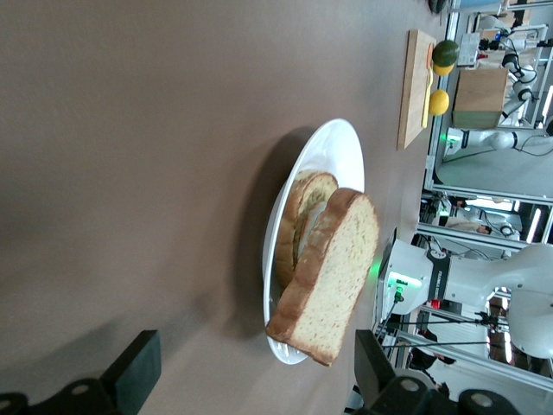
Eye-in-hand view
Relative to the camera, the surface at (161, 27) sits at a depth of 15 centimetres.
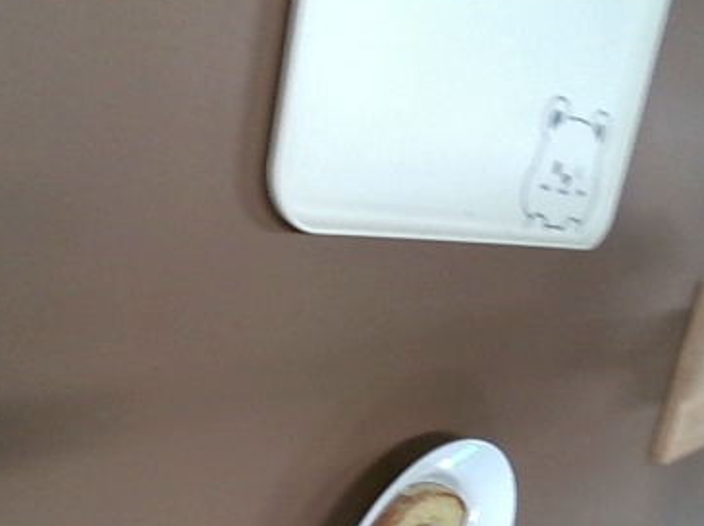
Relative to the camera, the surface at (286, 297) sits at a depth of 41 centimetres.
